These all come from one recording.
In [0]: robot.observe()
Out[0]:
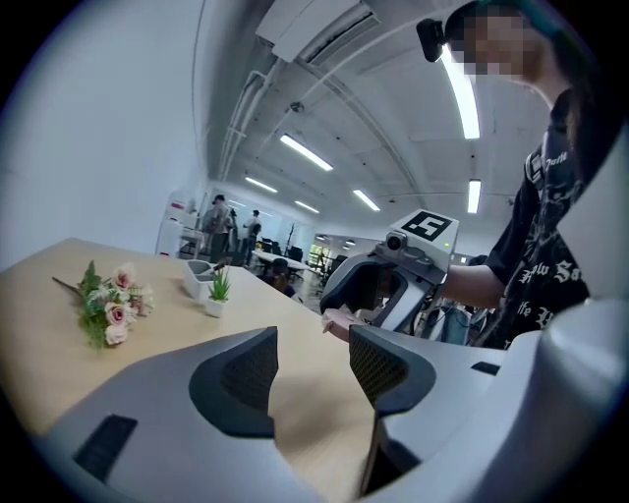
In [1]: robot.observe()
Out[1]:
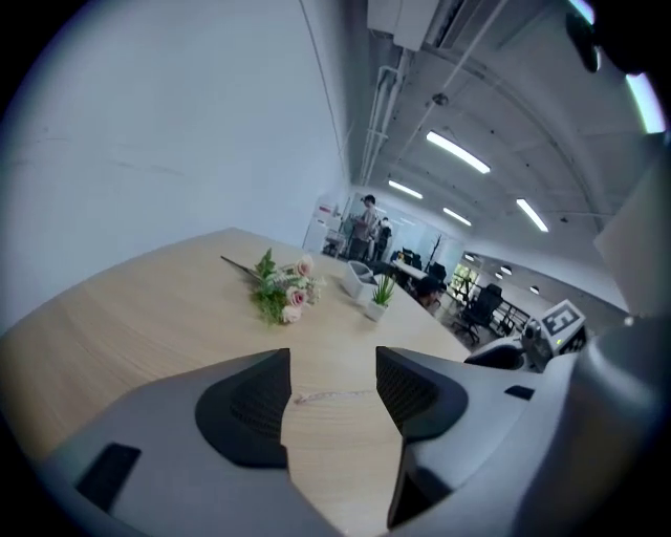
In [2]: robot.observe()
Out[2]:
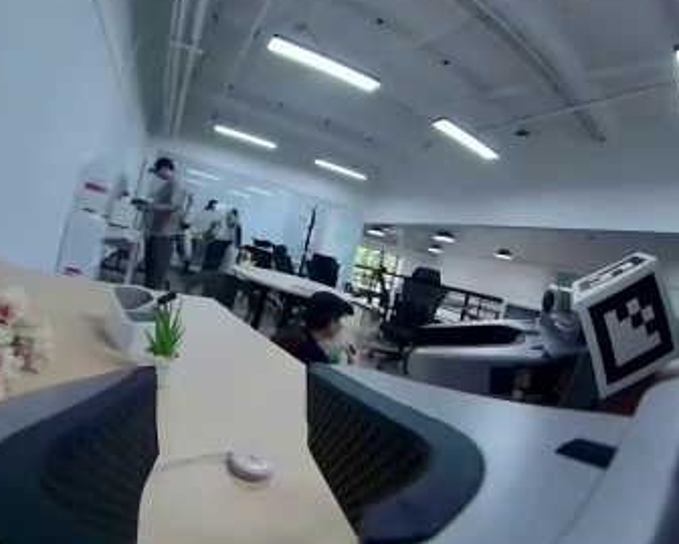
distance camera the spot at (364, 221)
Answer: Looking through the camera, the spot at (364, 221) is about 5.75 meters away.
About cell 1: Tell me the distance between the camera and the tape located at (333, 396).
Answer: By my estimate, the tape located at (333, 396) is 0.18 meters from the camera.
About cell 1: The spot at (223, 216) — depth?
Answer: By my estimate, the spot at (223, 216) is 0.73 meters from the camera.
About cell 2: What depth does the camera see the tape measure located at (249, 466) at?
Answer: Along the camera's viewing axis, the tape measure located at (249, 466) is 0.31 meters out.
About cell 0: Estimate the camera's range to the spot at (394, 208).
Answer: The spot at (394, 208) has a depth from the camera of 4.66 meters.
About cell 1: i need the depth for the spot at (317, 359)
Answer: The spot at (317, 359) appears at a camera distance of 0.24 meters.
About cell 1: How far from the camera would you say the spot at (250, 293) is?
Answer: Relative to the camera, the spot at (250, 293) sits at a depth of 0.33 meters.
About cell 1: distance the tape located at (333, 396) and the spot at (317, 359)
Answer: distance from the tape located at (333, 396) to the spot at (317, 359) is roughly 0.07 meters
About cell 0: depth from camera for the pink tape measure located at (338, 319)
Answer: By my estimate, the pink tape measure located at (338, 319) is 0.13 meters from the camera.
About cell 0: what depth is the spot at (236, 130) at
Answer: In camera coordinates, the spot at (236, 130) has a depth of 2.14 meters.
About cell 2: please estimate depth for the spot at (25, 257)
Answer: The spot at (25, 257) sits 1.17 meters from the camera.
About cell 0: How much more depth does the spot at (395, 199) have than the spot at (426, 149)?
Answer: Taking the spot at (426, 149) as the reference, the spot at (395, 199) is farther away by 2.15 meters.
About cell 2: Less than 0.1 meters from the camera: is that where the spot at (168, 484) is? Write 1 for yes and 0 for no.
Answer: 0
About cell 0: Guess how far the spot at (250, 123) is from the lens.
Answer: From the lens, the spot at (250, 123) is about 2.92 meters away.
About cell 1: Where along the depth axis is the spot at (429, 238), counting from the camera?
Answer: The picture puts the spot at (429, 238) at a depth of 4.30 meters.
